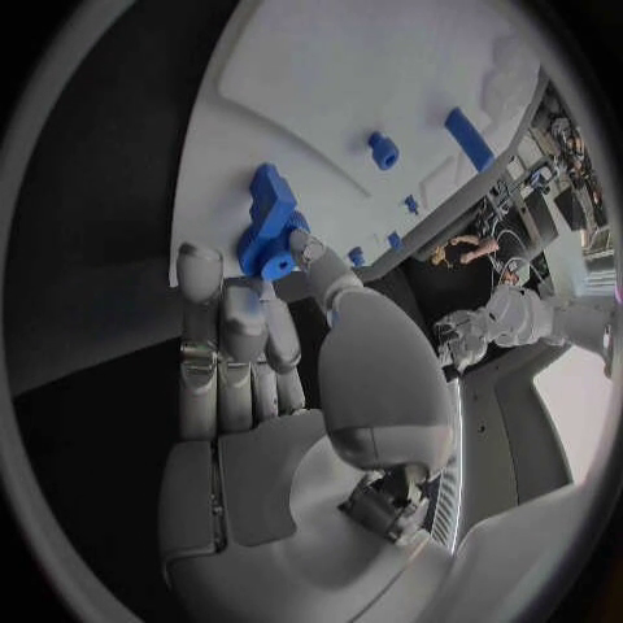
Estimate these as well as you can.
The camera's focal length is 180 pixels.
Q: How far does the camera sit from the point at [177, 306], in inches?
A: 6.1 in
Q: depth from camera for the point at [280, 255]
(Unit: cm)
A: 12.4 cm
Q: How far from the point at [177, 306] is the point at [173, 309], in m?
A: 0.005 m
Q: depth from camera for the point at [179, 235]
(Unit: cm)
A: 8.4 cm
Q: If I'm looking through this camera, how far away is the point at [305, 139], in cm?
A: 6.3 cm
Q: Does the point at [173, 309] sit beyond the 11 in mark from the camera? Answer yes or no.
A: no
